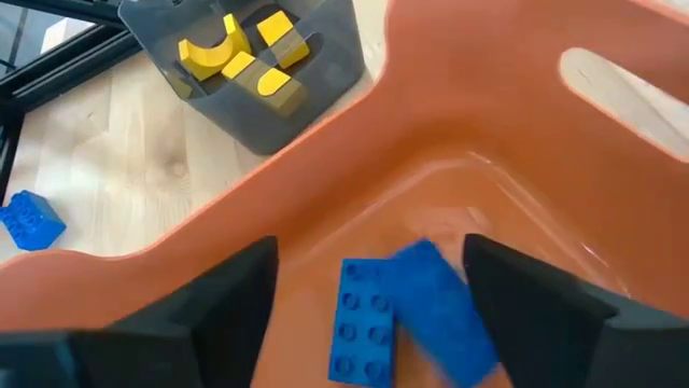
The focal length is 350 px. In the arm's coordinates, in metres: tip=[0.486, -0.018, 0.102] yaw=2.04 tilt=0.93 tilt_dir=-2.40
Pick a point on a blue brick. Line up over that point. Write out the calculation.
Blue brick: pixel (424, 287)
Where the gripper would land: (414, 296)
Offset right in the picture ~ 0.005 m
Offset up in the picture ~ 0.004 m
Picture right, in the arm's axes = (cos(yaw), sin(yaw)) = (cos(2.04), sin(2.04)) = (-0.452, 0.892)
Picture up, in the arm's axes = (-sin(yaw), cos(yaw)) = (-0.892, -0.452)
Move = offset right * picture right + offset up * picture up = 0.005 * (-0.452, 0.892) + 0.004 * (-0.892, -0.452) = (-0.006, 0.003) m
Goal = tip + move = (0.486, -0.018) + (-0.006, 0.003) = (0.480, -0.015) m
Distance to move = sqrt((-0.006)**2 + 0.003**2) = 0.007 m
Lined up already (within 0.02 m)? 0.007 < 0.02, so yes
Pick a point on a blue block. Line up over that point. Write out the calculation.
Blue block: pixel (362, 350)
Where the gripper would land: (414, 296)
Offset right in the picture ~ -0.028 m
Offset up in the picture ~ -0.023 m
Picture right, in the arm's axes = (cos(yaw), sin(yaw)) = (cos(2.04), sin(2.04)) = (-0.452, 0.892)
Picture up, in the arm's axes = (-sin(yaw), cos(yaw)) = (-0.892, -0.452)
Move = offset right * picture right + offset up * picture up = -0.028 * (-0.452, 0.892) + (-0.023) * (-0.892, -0.452) = (0.033, -0.015) m
Goal = tip + move = (0.486, -0.018) + (0.033, -0.015) = (0.519, -0.033) m
Distance to move = sqrt(0.033**2 + (-0.015)**2) = 0.036 m
Lined up already (within 0.02 m)? 0.036 >= 0.02, so no
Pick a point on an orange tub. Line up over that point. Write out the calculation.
Orange tub: pixel (469, 150)
Where the gripper would land: (414, 296)
Offset right in the picture ~ 0.039 m
Offset up in the picture ~ 0.089 m
Picture right, in the arm's axes = (cos(yaw), sin(yaw)) = (cos(2.04), sin(2.04)) = (-0.452, 0.892)
Picture up, in the arm's axes = (-sin(yaw), cos(yaw)) = (-0.892, -0.452)
Move = offset right * picture right + offset up * picture up = 0.039 * (-0.452, 0.892) + 0.089 * (-0.892, -0.452) = (-0.097, -0.005) m
Goal = tip + move = (0.486, -0.018) + (-0.097, -0.005) = (0.389, -0.023) m
Distance to move = sqrt((-0.097)**2 + (-0.005)**2) = 0.097 m
Lined up already (within 0.02 m)? 0.097 >= 0.02, so no
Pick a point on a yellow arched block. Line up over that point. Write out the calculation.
Yellow arched block: pixel (205, 60)
Where the gripper would land: (414, 296)
Offset right in the picture ~ -0.179 m
Offset up in the picture ~ 0.235 m
Picture right, in the arm's axes = (cos(yaw), sin(yaw)) = (cos(2.04), sin(2.04)) = (-0.452, 0.892)
Picture up, in the arm's axes = (-sin(yaw), cos(yaw)) = (-0.892, -0.452)
Move = offset right * picture right + offset up * picture up = -0.179 * (-0.452, 0.892) + 0.235 * (-0.892, -0.452) = (-0.129, -0.266) m
Goal = tip + move = (0.486, -0.018) + (-0.129, -0.266) = (0.357, -0.284) m
Distance to move = sqrt((-0.129)**2 + (-0.266)**2) = 0.296 m
Lined up already (within 0.02 m)? 0.296 >= 0.02, so no
